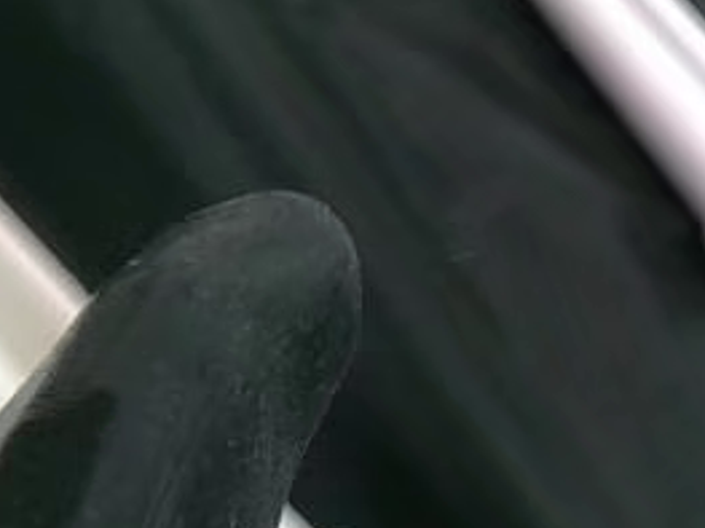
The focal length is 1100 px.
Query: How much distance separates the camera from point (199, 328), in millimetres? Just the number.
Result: 75
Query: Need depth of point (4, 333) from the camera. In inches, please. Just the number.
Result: 9.1
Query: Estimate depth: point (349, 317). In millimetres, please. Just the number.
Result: 99
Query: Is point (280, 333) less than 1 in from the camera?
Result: no
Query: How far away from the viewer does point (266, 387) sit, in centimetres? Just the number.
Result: 7.9
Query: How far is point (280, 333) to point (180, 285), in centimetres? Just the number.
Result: 0.8
